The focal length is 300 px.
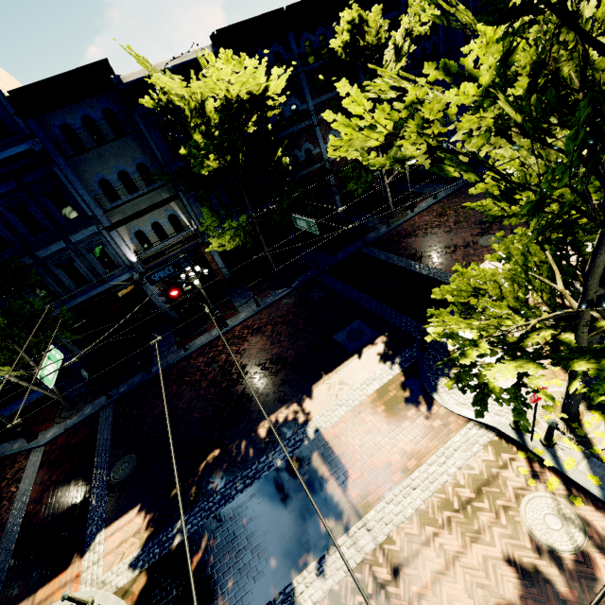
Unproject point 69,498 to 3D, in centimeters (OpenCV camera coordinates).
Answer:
(-818, 688, 1062)

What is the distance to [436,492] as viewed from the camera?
707 centimetres

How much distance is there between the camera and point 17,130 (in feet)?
42.6

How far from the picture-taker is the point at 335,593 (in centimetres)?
630

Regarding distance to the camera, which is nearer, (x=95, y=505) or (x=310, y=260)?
(x=95, y=505)

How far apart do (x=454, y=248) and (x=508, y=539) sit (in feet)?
38.7

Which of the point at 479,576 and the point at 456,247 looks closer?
the point at 479,576

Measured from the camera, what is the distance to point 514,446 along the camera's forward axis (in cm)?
727

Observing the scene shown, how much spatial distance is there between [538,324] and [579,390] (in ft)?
4.02

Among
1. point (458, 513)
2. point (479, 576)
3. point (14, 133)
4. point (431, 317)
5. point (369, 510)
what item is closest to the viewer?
point (479, 576)

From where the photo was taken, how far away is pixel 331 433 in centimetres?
916

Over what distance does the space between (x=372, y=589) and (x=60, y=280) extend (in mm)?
18020

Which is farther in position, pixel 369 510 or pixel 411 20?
pixel 411 20

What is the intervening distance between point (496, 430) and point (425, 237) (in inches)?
439

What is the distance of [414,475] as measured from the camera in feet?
24.6

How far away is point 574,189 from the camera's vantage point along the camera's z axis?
2.69m

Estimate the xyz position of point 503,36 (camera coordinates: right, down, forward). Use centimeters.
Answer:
(200, -265, 301)

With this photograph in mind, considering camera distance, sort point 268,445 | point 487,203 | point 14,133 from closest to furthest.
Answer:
point 487,203
point 268,445
point 14,133

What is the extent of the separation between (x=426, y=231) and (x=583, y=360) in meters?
14.7

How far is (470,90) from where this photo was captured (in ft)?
10.8

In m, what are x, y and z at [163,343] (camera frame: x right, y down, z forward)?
(-7.72, 2.28, 16.75)

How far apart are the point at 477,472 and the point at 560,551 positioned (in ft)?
5.72

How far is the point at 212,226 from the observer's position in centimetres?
1511
